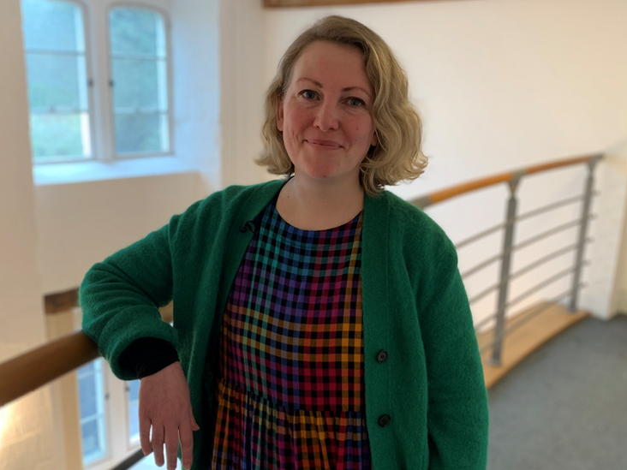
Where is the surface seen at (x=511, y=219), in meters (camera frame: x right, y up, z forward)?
(0.82, 0.06, 2.50)

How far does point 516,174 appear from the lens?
7.91ft

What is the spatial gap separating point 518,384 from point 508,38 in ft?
6.57

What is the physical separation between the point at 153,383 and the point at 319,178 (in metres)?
0.35

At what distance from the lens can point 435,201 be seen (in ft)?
5.88

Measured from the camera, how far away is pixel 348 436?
0.84m

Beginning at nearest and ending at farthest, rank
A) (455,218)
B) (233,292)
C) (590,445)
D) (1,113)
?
1. (233,292)
2. (590,445)
3. (1,113)
4. (455,218)

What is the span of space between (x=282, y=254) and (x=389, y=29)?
136 inches

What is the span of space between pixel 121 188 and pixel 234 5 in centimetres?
155

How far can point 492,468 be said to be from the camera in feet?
6.52

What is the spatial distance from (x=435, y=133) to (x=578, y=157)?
1051 millimetres

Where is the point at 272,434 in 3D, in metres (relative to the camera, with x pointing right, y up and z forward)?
(-0.06, -0.28, 0.84)

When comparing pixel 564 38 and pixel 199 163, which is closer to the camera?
pixel 564 38

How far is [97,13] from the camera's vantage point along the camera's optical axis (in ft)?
13.9

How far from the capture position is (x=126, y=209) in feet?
14.1

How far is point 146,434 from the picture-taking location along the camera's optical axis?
2.57ft

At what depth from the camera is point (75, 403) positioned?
3.88 m

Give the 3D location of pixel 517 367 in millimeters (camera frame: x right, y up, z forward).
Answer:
(903, -587, 2685)

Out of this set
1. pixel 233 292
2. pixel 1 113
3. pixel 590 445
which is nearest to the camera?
pixel 233 292

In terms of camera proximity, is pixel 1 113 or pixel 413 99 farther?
pixel 1 113

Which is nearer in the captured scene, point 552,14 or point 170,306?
point 170,306

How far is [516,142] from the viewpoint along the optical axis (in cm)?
356

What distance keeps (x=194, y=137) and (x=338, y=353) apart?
4.09 m
